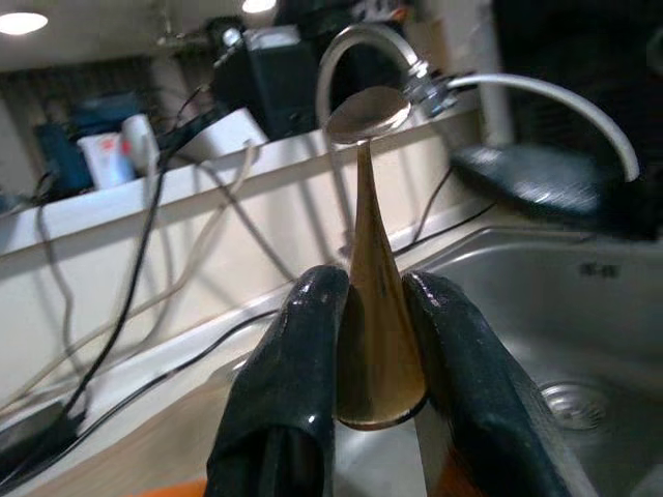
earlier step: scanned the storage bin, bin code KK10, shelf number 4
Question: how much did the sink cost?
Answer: can't tell from a photo

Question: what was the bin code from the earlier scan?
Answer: bin code KK10

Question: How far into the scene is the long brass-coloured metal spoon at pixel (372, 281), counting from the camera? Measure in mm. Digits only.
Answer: 98

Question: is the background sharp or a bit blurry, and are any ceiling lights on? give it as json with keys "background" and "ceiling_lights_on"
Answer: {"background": "a bit blurry", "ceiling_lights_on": true}

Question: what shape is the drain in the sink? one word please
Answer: round

